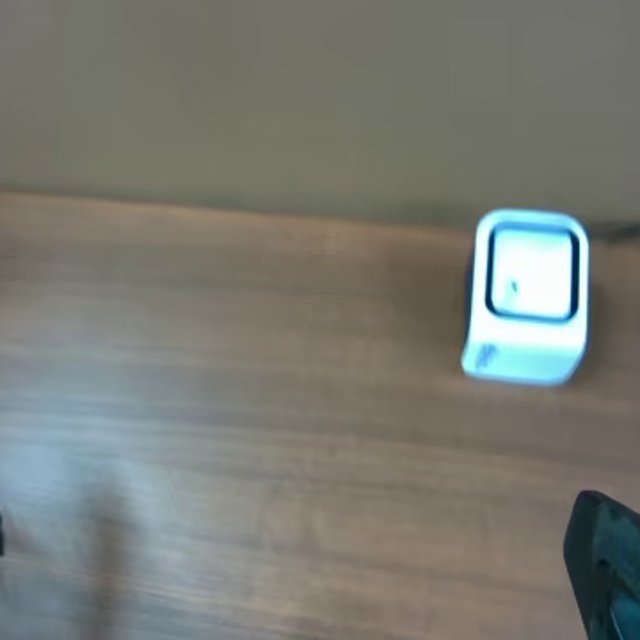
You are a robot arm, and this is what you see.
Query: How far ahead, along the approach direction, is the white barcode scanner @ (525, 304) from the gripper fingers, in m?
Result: The white barcode scanner @ (525, 304): 0.348 metres.
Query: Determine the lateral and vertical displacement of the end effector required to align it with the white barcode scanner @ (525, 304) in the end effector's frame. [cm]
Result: Go 19.6 centimetres to the right and 11.8 centimetres down.
